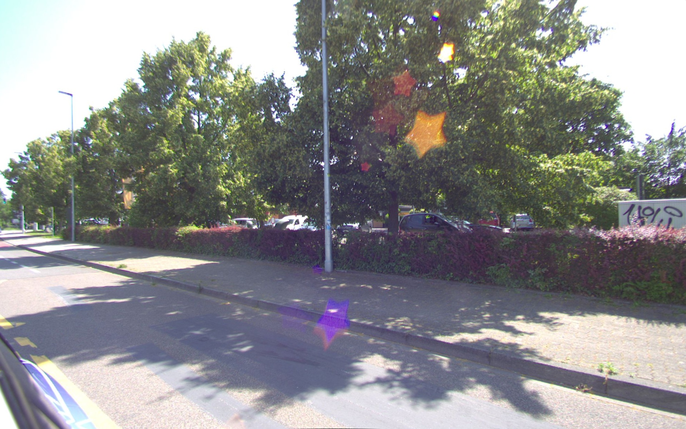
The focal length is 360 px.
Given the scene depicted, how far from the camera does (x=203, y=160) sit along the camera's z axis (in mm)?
17121

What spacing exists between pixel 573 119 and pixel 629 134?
41.1 feet

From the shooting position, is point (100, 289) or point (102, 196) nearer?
point (100, 289)

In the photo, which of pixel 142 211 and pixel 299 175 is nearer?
pixel 299 175

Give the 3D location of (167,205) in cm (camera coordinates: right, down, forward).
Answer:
(-935, -44, 1952)

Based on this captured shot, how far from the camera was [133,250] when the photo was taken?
1706cm

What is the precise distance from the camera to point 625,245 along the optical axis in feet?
18.3

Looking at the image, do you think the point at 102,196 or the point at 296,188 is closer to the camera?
the point at 296,188

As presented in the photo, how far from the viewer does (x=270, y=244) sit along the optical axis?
35.4ft

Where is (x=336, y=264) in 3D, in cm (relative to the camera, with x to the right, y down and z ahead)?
(-4, 128, 927)

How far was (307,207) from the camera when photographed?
1222cm

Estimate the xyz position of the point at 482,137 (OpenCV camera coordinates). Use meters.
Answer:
(3.20, -1.62, 7.88)

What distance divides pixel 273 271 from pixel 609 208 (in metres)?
10.00

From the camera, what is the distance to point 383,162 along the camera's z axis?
9.45 meters

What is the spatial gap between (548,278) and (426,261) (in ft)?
7.55

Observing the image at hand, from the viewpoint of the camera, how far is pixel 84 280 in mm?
9745

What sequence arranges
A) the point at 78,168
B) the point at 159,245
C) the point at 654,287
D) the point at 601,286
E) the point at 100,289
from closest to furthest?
the point at 654,287, the point at 601,286, the point at 100,289, the point at 159,245, the point at 78,168

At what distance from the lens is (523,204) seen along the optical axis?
29.1 ft

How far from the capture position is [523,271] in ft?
21.6

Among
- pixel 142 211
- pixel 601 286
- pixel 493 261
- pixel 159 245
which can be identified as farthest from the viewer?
pixel 142 211

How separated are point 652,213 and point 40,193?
47.2 m

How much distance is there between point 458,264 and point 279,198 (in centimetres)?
597

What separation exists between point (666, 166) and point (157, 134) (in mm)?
30303
